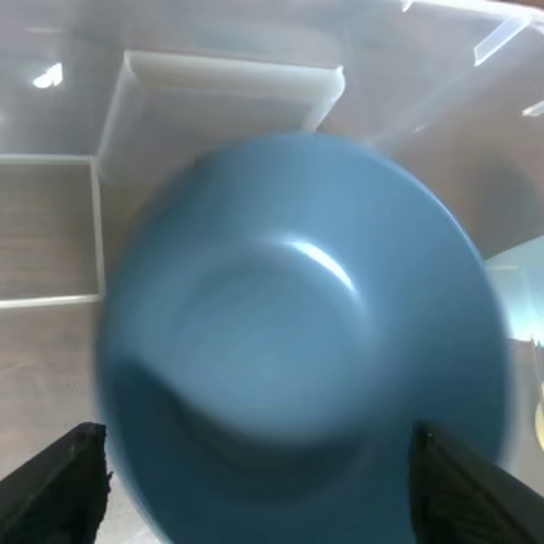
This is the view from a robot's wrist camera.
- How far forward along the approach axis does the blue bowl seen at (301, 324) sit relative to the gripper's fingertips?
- Approx. 14.5 centimetres.
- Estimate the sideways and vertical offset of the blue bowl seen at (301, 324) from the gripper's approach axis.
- Right 2.9 centimetres, down 6.3 centimetres.
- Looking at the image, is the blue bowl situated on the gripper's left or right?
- Right.
